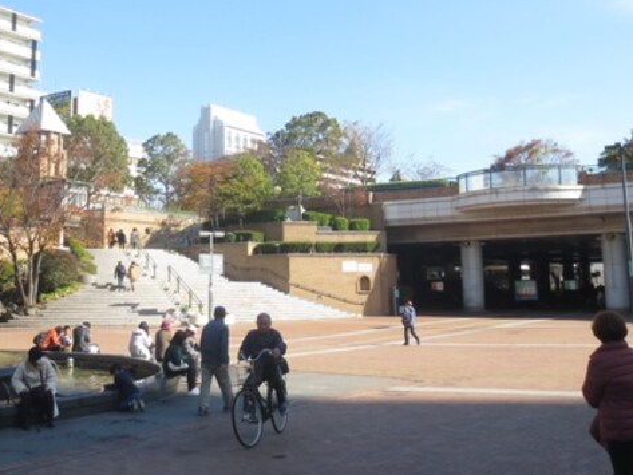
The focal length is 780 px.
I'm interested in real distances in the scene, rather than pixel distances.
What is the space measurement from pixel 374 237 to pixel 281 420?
114 feet

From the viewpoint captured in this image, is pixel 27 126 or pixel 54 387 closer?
pixel 54 387

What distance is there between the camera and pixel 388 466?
826cm

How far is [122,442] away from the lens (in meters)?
9.62

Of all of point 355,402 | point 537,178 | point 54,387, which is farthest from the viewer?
point 537,178

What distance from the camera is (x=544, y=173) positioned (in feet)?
130

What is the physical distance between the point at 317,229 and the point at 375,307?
5.62m

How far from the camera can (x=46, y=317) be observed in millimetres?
33207

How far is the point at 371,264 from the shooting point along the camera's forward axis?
43273mm

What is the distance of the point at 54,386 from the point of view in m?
10.6

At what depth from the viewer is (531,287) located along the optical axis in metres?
58.3

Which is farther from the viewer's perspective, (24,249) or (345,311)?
(345,311)

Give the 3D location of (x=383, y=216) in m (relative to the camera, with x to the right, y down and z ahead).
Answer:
(3.89, -1.31, 46.80)

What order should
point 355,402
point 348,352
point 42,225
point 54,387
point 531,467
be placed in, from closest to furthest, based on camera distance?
point 531,467
point 54,387
point 355,402
point 348,352
point 42,225

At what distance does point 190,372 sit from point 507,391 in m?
5.39

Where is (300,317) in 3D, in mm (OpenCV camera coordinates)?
(-811, 3760, 37581)

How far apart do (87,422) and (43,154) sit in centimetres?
2823

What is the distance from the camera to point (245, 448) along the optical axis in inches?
362

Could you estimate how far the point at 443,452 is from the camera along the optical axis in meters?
8.91

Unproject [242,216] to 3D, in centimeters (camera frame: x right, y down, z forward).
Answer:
(-493, -144, 5191)

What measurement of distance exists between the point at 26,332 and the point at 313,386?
61.3 ft

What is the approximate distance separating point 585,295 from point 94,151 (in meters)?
34.9
